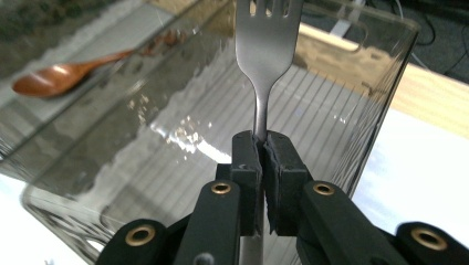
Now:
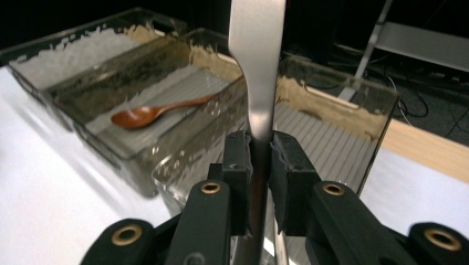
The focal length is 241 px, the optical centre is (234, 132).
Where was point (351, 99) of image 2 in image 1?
[344, 36]
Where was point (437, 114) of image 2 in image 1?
[445, 40]
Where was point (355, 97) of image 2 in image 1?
[351, 33]
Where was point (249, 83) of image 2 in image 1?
moved
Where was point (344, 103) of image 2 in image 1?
[338, 43]
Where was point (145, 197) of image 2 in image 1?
[64, 194]
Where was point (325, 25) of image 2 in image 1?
out of view
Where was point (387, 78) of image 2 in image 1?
[394, 1]
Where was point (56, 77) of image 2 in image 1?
out of view
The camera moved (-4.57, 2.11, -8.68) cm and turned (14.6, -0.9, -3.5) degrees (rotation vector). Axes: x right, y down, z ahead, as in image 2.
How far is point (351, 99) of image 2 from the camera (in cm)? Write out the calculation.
In image 1: (344, 36)
Lens distortion: small
With the camera's turn undone = (344, 36) rotated by (-14.6, 0.9, 3.5) degrees = (345, 108)
Parallax in y = 108 − 99 = 9 px, too small to triangulate
Depth ≈ 33.0 cm
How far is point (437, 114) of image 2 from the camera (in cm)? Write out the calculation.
In image 1: (445, 40)
Lens distortion: small
With the camera's turn undone = (445, 40) rotated by (-14.6, 0.9, 3.5) degrees = (443, 117)
Parallax in x = 443 − 437 = 6 px, too small to triangulate
Depth ≈ 133.3 cm
